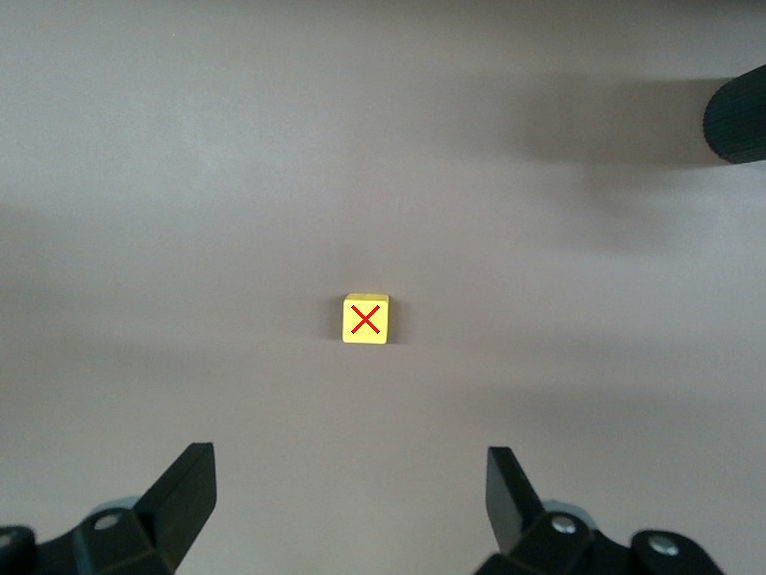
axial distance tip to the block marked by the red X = 13.9 inches
